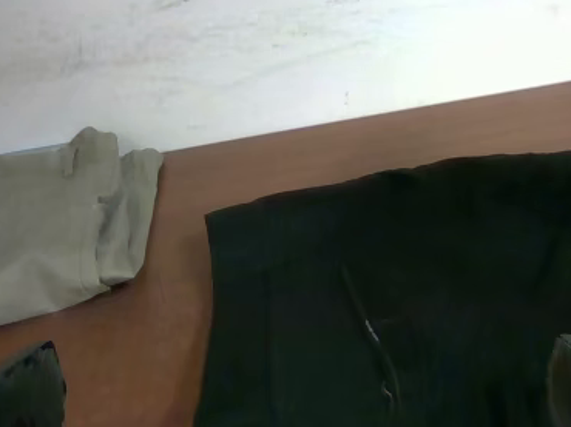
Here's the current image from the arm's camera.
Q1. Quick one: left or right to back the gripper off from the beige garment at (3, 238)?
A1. right

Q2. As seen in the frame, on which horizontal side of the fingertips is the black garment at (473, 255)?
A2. right

